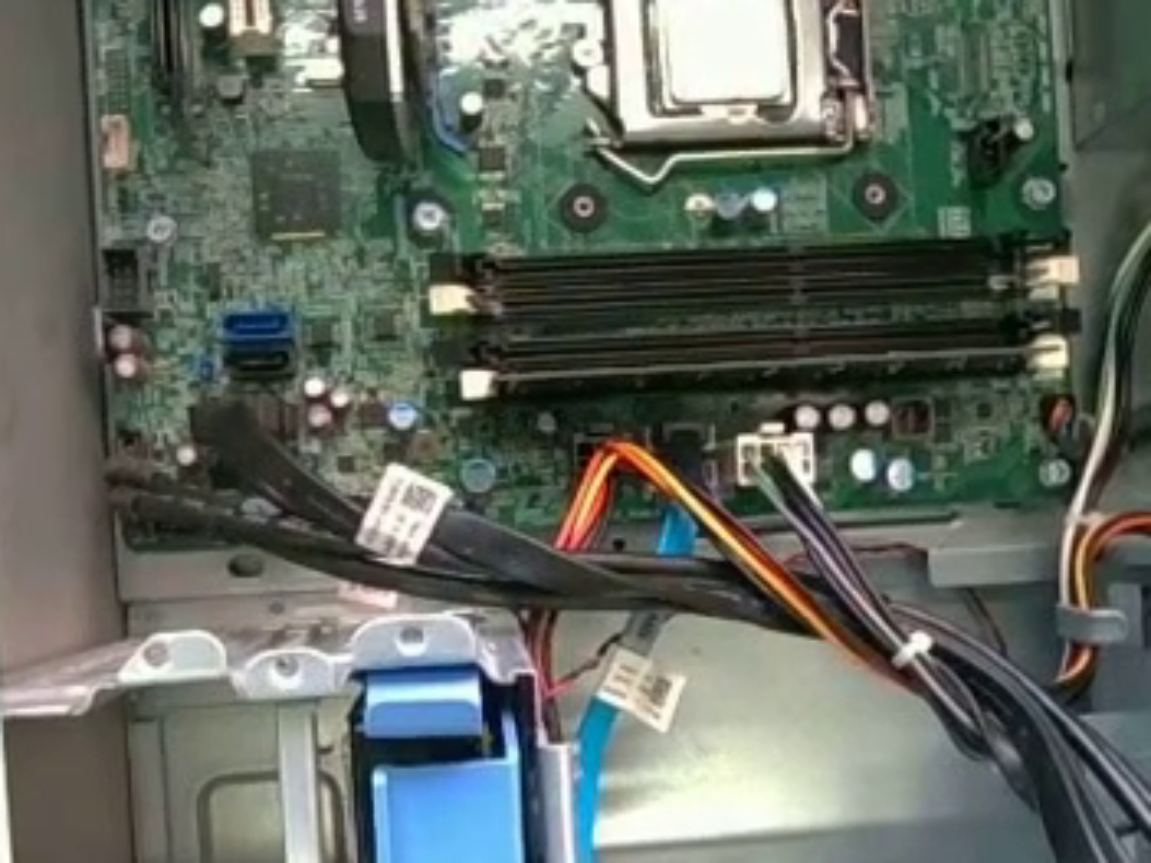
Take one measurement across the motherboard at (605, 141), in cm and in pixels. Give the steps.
True size ≈ 24.4 cm
Edges: (100, 141), (1057, 141)
Size in the image = 1057 - 100 = 957 px
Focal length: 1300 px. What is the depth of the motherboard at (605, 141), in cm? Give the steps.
Depth = focal length · true size / size in the image = 1300 · 24.4 / 957 = 33.1 cm
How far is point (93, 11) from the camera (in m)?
0.320
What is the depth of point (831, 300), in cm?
32.6
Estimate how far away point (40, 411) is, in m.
0.262
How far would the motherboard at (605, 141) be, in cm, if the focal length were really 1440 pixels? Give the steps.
Depth = focal length · true size / size in the image = 1440 · 24.4 / 957 = 36.7 cm
